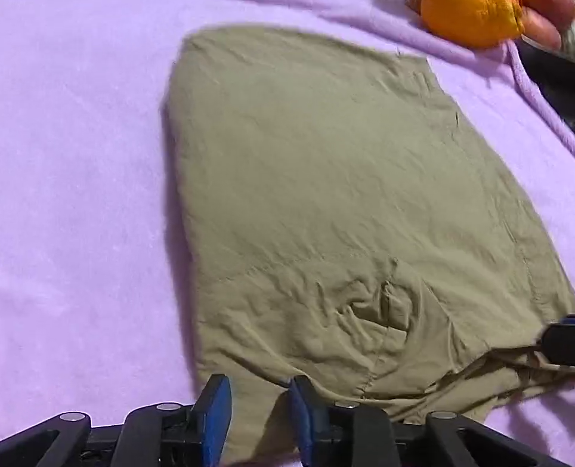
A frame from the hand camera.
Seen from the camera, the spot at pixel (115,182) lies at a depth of 232 millimetres.
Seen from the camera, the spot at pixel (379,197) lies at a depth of 221 millimetres.
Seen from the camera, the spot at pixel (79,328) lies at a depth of 174 millimetres.
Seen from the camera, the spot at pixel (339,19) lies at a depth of 428 millimetres.
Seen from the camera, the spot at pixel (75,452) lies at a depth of 77 millimetres.
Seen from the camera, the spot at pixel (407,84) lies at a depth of 313 millimetres.
